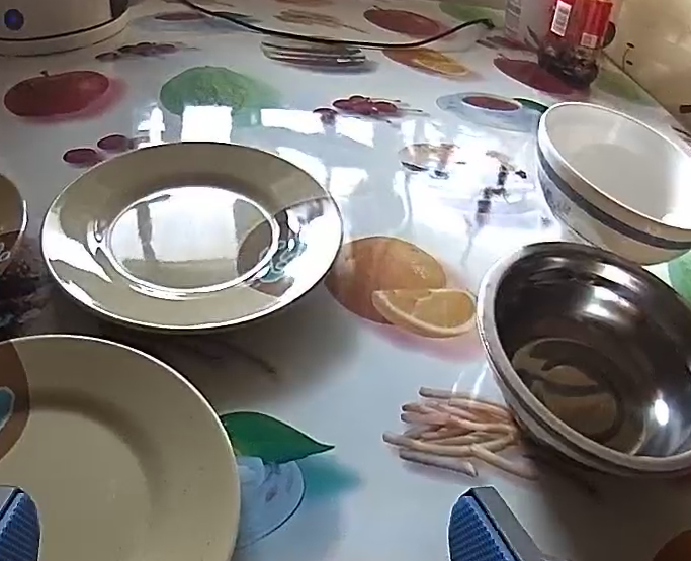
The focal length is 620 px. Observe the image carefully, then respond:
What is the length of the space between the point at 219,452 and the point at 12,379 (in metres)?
0.093

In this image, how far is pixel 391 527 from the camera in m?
0.216

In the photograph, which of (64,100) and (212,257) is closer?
(212,257)

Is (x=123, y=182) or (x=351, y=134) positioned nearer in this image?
(x=123, y=182)

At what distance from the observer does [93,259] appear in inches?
11.20

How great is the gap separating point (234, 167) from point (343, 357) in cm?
13.6

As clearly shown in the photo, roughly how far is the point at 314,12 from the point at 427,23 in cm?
12.6

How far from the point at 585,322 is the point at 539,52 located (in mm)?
402

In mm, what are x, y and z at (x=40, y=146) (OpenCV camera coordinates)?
(-196, -93, 367)

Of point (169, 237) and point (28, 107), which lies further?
point (28, 107)

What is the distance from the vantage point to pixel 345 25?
60.5cm

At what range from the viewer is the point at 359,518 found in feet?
0.710

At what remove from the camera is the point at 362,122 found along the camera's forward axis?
43.8cm

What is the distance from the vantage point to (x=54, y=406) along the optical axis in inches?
8.81

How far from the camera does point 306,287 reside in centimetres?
27.3

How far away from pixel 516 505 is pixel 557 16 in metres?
0.497

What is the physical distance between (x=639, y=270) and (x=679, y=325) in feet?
0.113

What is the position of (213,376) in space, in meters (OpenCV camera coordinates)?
(-0.055, 0.040, 0.254)

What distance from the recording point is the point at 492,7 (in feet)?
2.536

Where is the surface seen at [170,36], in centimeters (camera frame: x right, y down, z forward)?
(-15.4, -22.9, 52.9)

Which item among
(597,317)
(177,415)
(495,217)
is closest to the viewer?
(177,415)

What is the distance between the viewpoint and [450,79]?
0.531 metres

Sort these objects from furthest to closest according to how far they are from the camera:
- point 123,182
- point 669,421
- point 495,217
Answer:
1. point 495,217
2. point 123,182
3. point 669,421
